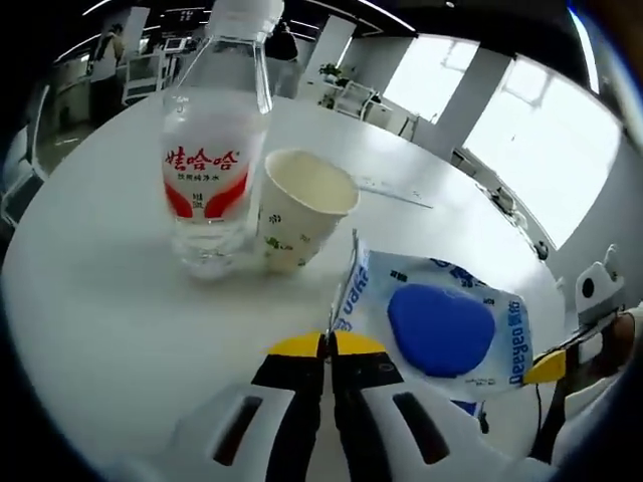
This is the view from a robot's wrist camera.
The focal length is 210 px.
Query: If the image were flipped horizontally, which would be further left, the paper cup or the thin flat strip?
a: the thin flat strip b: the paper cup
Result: a: the thin flat strip
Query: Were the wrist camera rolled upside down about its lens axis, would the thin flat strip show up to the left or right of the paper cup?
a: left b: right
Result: a: left
